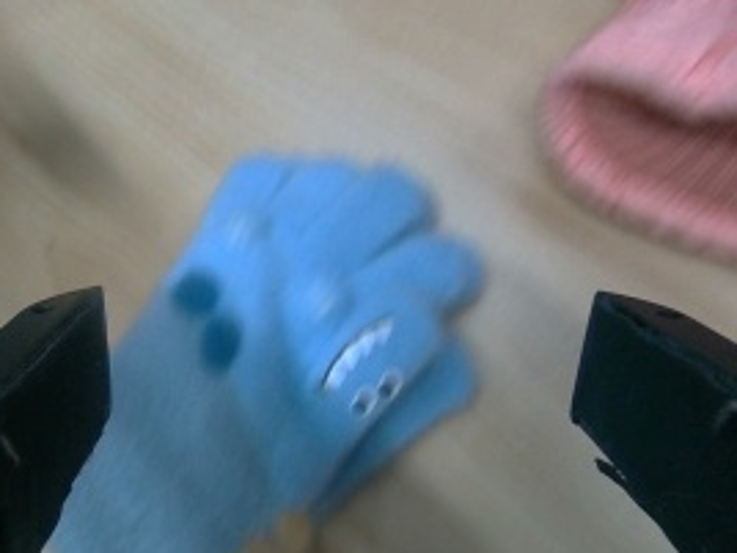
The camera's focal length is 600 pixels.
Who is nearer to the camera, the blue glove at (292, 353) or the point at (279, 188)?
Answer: The blue glove at (292, 353).
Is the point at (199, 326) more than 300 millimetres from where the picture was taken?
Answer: No.
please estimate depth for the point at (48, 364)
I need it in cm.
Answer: 7.1 centimetres.
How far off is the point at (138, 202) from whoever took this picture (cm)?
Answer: 19.3 centimetres.
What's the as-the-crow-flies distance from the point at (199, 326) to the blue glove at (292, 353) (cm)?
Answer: 2.7 centimetres.
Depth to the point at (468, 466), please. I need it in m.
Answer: 0.156 metres.
